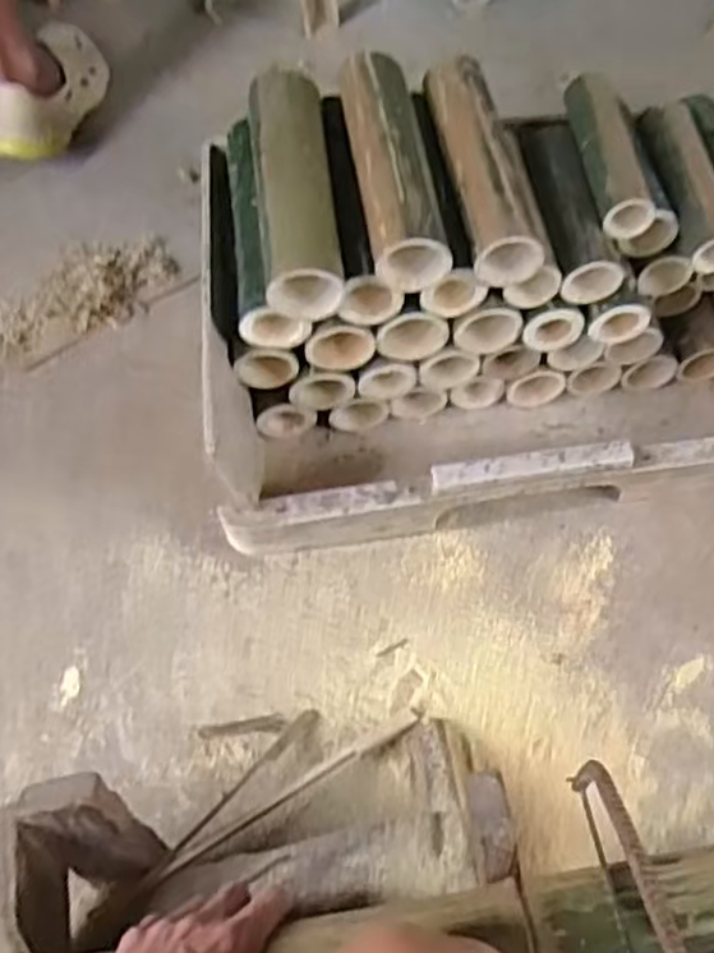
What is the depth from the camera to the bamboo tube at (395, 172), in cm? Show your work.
Edges: (371, 51), (419, 292)
Physical size across the line of sight ≈ 22.4 cm
Size in pixels = sqrt((419 - 371)^2 + (292 - 51)^2) = 246 px
Focal length ≈ 880 px
Distance = focal length * physical size / size in pixels = 880 * 22.4 / 246 = 80.1 cm
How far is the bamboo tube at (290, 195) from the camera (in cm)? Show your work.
Edges: (284, 67), (308, 321)
Physical size across the line of sight ≈ 22.9 cm
Size in pixels = sqrt((308 - 284)^2 + (321 - 67)^2) = 255 px
Distance = focal length * physical size / size in pixels = 880 * 22.9 / 255 = 79.0 cm
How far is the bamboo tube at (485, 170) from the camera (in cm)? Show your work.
Edges: (455, 57), (517, 284)
Physical size across the line of sight ≈ 21.8 cm
Size in pixels = sqrt((517 - 455)^2 + (284 - 57)^2) = 235 px
Distance = focal length * physical size / size in pixels = 880 * 21.8 / 235 = 81.6 cm
